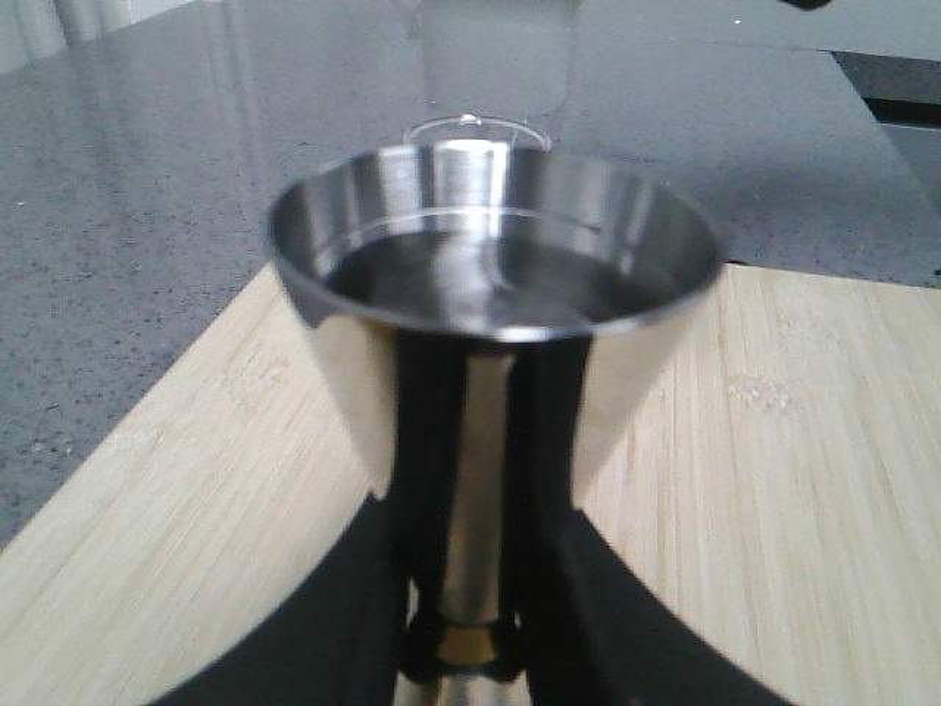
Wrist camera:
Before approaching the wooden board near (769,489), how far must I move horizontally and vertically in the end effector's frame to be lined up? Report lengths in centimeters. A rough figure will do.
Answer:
8 centimeters right, 4 centimeters down
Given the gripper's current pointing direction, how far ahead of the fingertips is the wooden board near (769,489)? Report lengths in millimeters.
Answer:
about 76 millimeters
